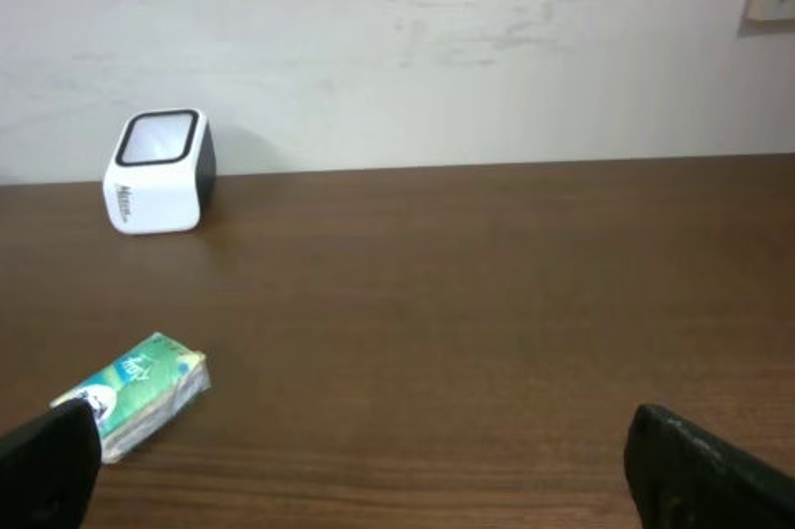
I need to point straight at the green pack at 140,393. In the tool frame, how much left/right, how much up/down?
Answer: 12.6 cm left, then 13.9 cm down
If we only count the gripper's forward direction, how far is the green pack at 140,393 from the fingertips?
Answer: 16.7 cm
